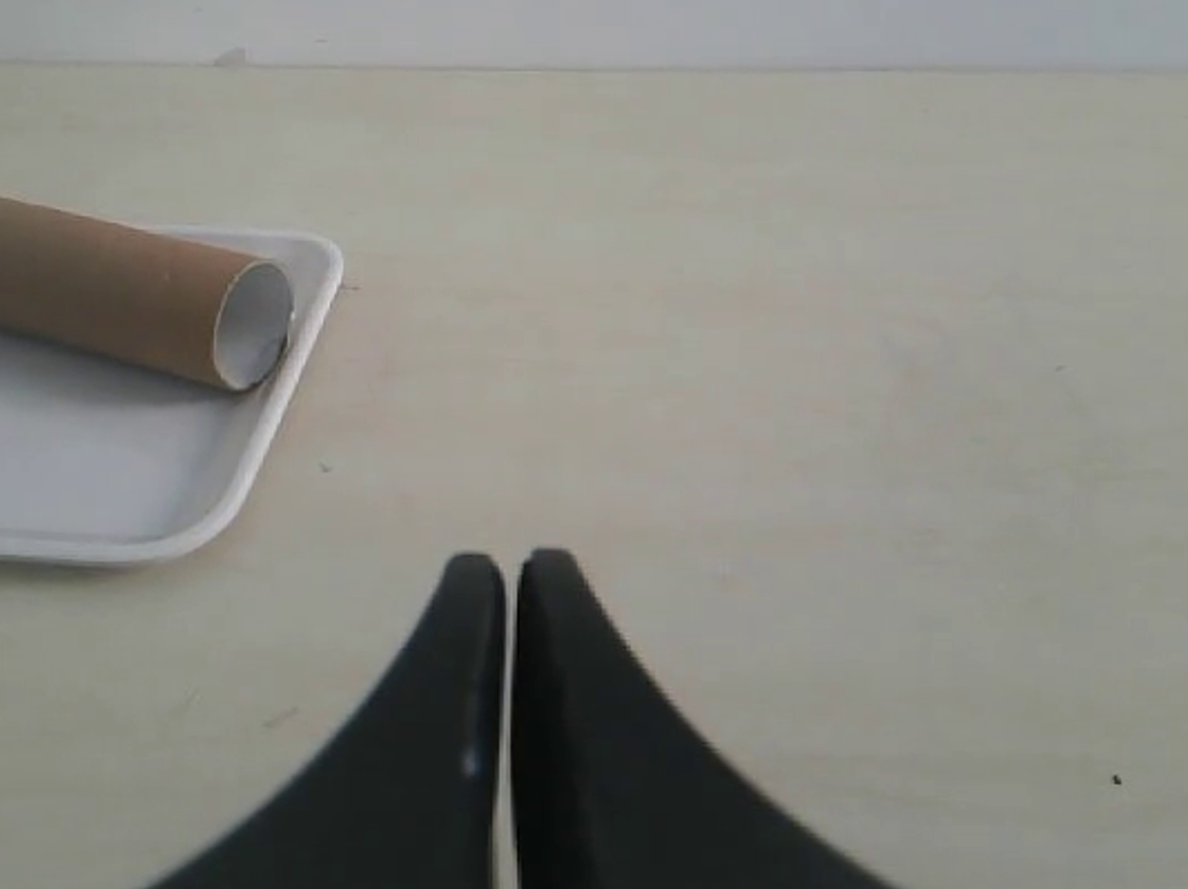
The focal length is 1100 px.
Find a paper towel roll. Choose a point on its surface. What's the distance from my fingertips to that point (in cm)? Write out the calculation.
Where the fingertips would meet: at (514, 629), depth ≈ 12.0 cm
Paper towel roll: at (190, 310), depth ≈ 39.8 cm
Forward = object depth − fingertip depth = 39.8 − 12.0 = 27.8 cm
Right of the fingertips ≈ -11.8 cm
Down from the fingertips ≈ -4.2 cm
Total distance = √(forward² + right² + down²) = √(27.8² + (-11.8)² + (-4.2)²) = 30.5 cm
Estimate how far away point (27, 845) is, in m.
0.279
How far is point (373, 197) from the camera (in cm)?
55.7
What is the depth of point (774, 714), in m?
0.307
